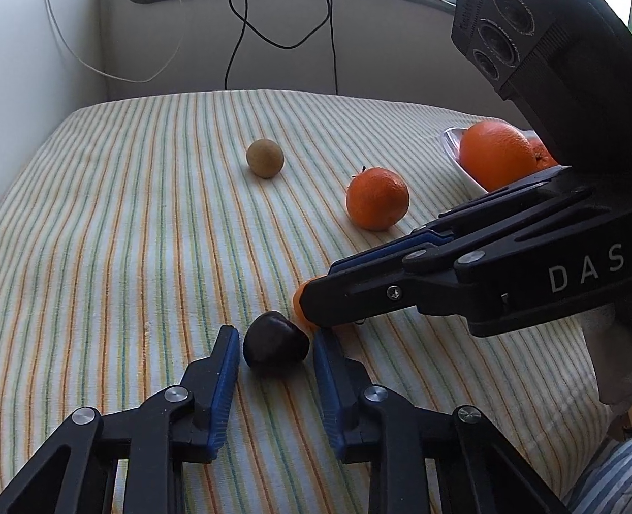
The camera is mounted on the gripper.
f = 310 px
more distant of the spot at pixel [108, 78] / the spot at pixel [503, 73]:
spot at pixel [108, 78]
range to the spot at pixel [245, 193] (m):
0.182
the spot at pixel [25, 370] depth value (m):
0.080
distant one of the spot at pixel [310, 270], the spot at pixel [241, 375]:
spot at pixel [310, 270]
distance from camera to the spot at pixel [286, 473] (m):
0.087
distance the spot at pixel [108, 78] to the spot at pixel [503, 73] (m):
0.540
